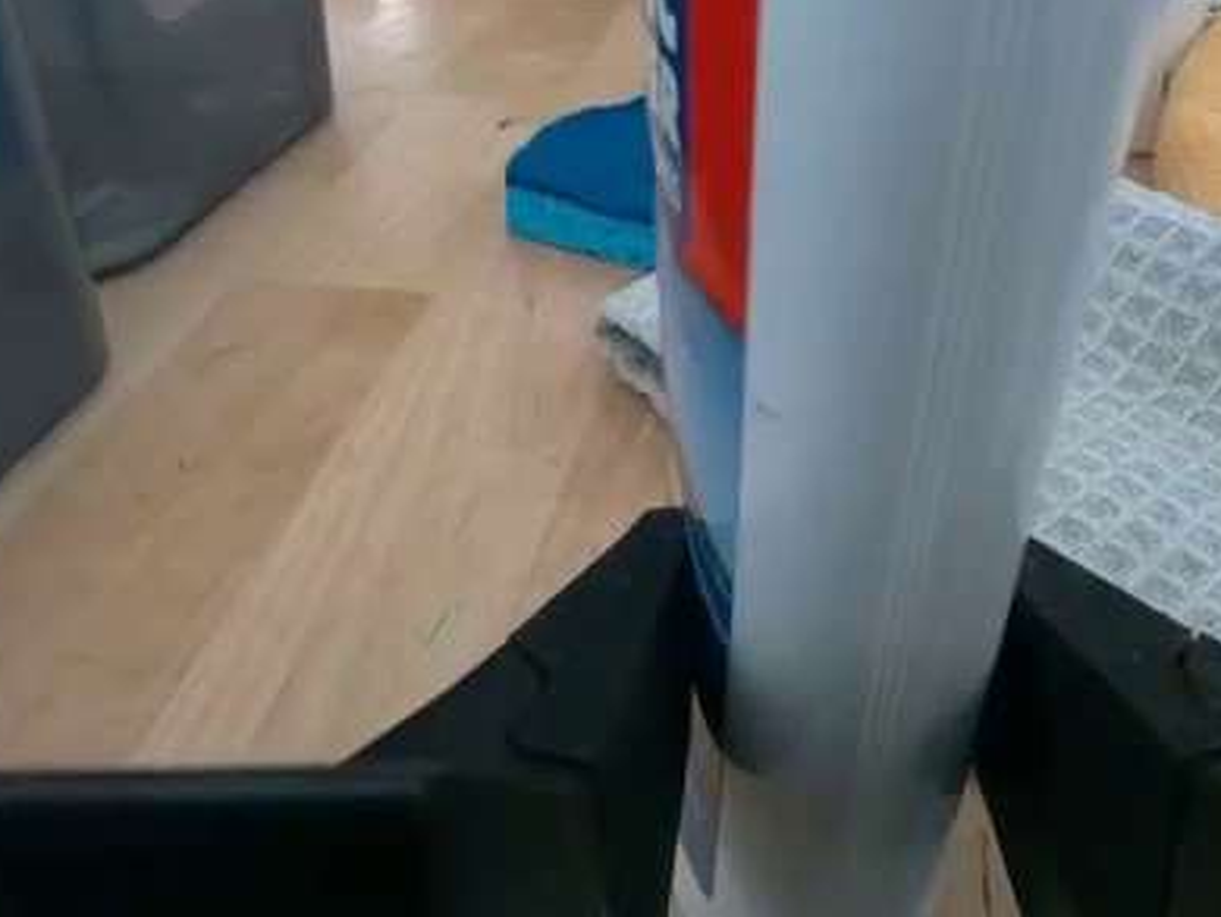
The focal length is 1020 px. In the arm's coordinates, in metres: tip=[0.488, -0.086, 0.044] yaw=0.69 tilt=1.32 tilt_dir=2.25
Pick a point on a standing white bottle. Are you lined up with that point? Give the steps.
Standing white bottle: at (880, 262)
Where the gripper would land, going straight down: (778, 807)
Gap right in the picture ≈ -0.002 m
Gap up in the picture ≈ -0.028 m, after correcting for the viewing angle (in raw pixels, the point is above the landing spot)
Picture right, in the arm's axes = (cos(yaw), sin(yaw)) = (cos(0.69), sin(0.69)) = (0.771, 0.637)
Picture up, in the arm's axes = (-sin(yaw), cos(yaw)) = (-0.637, 0.771)
Move = gap right × picture right + gap up × picture up = -0.002 × (0.771, 0.637) + (-0.028) × (-0.637, 0.771) = (0.016, -0.023) m
Target = tip + move = (0.488, -0.086) + (0.016, -0.023) = (0.504, -0.109) m
Length of the move = √(0.016² + (-0.023)²) = 0.028 m
Lined up (within 0.02 m)? 0.028 ≥ 0.02, so no
